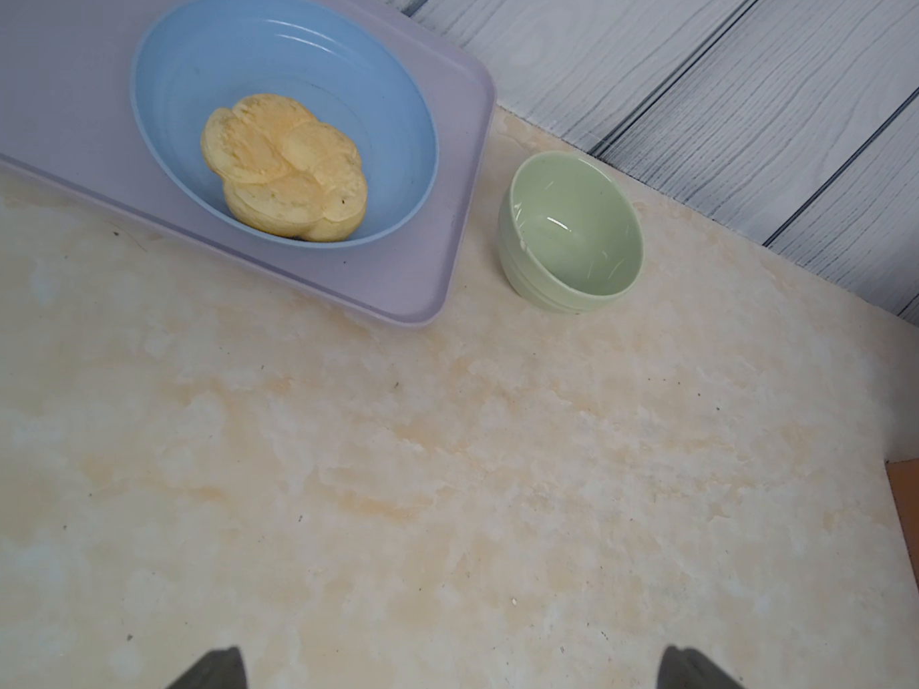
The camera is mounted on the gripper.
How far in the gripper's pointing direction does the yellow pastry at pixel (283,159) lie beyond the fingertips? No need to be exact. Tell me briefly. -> 25 cm ahead.
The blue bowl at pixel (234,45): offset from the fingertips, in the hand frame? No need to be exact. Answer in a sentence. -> Move 14 cm left, 16 cm up and 33 cm forward.
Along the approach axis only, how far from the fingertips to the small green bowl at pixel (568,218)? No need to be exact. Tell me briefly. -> 32 cm along the approach axis.
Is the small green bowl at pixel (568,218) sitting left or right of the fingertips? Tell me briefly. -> From what I can see, right.
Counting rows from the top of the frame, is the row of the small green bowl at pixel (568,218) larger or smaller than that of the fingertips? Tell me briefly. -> The row number is smaller for the small green bowl at pixel (568,218).
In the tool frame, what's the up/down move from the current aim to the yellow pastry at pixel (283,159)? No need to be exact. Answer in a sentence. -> It's 9 cm up.
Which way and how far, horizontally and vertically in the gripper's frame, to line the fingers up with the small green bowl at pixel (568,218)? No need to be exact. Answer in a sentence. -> To line the gripper up with the small green bowl at pixel (568,218) in its own frame, it should move 10 cm right and 5 cm up.
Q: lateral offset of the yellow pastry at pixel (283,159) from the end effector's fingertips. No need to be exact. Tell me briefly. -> Just about 10 cm left.
